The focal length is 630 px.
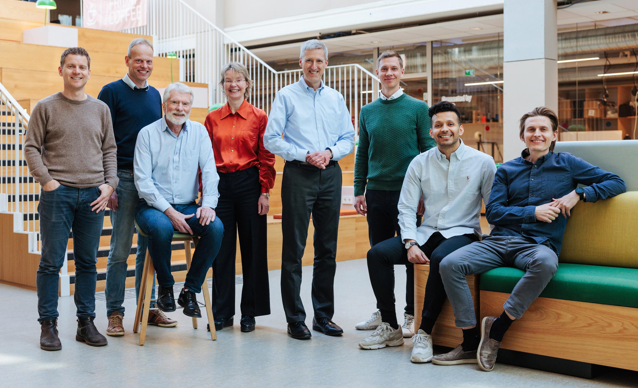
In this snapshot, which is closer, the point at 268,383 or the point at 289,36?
the point at 268,383

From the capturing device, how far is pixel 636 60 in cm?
920

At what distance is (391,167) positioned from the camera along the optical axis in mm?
3398

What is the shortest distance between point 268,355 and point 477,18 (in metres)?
7.41

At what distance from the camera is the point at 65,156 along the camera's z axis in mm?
3101

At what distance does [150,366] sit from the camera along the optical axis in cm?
286

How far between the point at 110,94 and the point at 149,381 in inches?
62.0

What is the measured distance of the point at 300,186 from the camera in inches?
130

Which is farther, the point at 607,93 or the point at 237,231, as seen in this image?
the point at 607,93

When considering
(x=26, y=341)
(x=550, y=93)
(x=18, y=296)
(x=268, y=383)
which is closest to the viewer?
(x=268, y=383)

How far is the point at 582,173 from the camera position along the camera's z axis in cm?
298

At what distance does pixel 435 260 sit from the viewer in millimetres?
2935

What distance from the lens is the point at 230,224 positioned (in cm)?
350

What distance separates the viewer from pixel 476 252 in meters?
2.89

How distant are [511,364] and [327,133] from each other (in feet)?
4.89

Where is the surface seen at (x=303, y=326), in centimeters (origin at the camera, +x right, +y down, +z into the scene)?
(-8, 72, 338)

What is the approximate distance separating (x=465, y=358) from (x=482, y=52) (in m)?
8.66

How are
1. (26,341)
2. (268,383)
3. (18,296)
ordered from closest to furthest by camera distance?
(268,383) → (26,341) → (18,296)

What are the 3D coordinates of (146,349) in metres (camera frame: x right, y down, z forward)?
(-0.87, 0.78, 3.16)

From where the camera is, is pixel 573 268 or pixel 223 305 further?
pixel 223 305

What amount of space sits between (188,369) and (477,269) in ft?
4.54

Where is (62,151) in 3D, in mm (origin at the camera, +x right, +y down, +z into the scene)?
(-1270, -212, 3093)

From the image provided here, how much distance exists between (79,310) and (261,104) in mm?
7594
